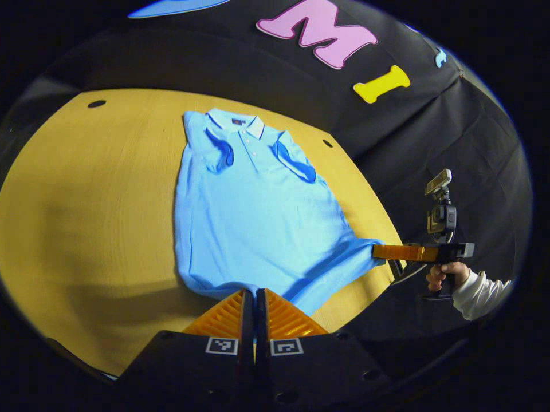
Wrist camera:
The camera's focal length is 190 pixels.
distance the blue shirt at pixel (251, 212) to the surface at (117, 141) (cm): 29
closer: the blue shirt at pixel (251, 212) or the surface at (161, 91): blue shirt at pixel (251, 212)
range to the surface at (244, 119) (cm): 48
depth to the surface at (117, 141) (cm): 22
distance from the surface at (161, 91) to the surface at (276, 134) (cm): 41
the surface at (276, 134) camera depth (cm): 52
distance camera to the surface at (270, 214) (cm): 31
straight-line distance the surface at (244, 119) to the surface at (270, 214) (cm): 35
